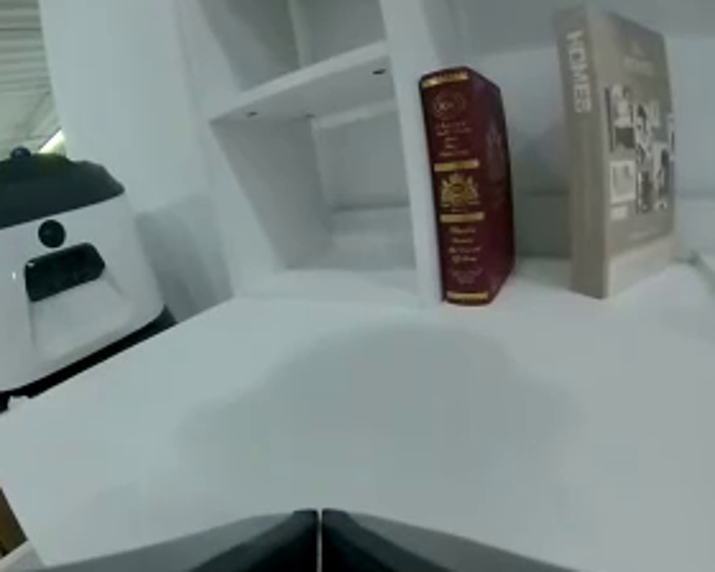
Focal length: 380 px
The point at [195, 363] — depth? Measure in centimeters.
34.4 centimeters
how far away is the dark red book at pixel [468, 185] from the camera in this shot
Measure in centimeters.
35.7 centimeters
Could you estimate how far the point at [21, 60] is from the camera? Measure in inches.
96.2 inches
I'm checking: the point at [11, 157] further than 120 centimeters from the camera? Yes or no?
no
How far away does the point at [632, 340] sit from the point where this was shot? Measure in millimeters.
277 millimeters
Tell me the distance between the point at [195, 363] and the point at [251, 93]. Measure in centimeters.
31.7 centimeters
